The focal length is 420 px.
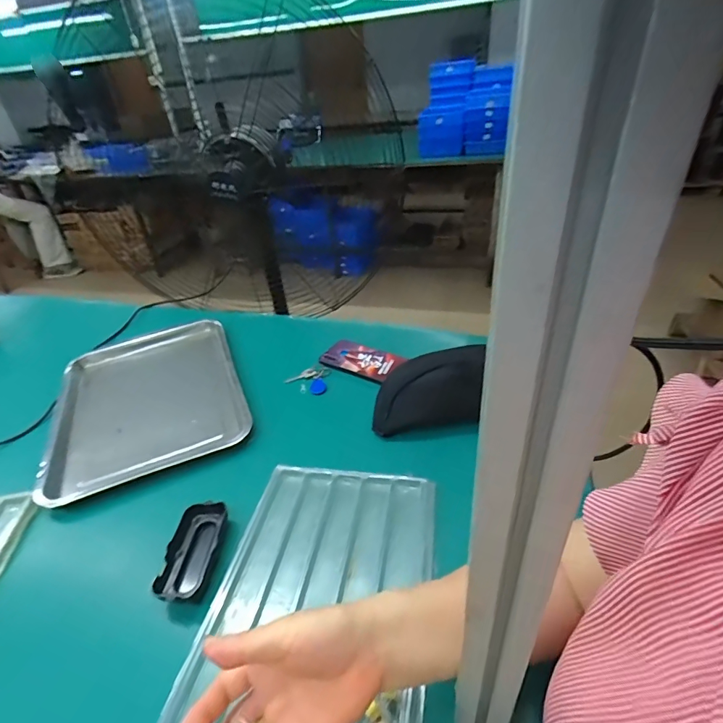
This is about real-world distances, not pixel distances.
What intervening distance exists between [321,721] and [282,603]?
20.6cm

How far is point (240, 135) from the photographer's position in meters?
0.797

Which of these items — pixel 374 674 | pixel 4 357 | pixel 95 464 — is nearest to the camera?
pixel 374 674

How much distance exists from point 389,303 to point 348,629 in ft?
7.071

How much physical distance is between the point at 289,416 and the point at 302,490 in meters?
0.156

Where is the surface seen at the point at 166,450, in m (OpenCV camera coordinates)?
(-0.288, 0.131, 0.618)

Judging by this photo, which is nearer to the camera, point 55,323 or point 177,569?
point 177,569

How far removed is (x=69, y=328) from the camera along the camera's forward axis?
1032 millimetres

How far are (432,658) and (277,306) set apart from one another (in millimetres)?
861

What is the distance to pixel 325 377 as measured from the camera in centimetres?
71.1

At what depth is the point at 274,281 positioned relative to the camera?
990 millimetres

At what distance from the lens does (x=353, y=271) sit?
2800 millimetres

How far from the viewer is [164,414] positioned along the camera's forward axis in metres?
0.675

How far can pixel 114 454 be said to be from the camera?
610 mm

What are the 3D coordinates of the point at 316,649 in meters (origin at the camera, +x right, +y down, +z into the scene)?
(-0.028, 0.180, 0.261)

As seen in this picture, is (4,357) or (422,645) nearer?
(422,645)

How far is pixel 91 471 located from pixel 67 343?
59.3cm

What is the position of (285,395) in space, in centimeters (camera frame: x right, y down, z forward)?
(-12.5, 5.6, 68.5)

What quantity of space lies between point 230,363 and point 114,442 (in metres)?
0.212

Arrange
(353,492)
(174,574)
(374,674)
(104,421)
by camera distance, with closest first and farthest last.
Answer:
(374,674) → (174,574) → (353,492) → (104,421)

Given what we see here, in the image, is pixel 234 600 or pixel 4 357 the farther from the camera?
pixel 4 357

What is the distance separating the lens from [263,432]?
63.6 centimetres

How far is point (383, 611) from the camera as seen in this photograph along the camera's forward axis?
0.927 feet
